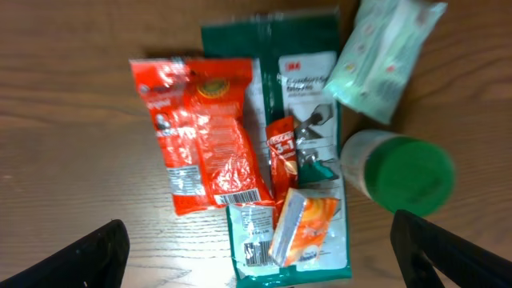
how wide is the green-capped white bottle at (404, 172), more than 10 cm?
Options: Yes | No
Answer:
No
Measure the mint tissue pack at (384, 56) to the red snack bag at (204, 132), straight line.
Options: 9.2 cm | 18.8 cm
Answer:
18.8 cm
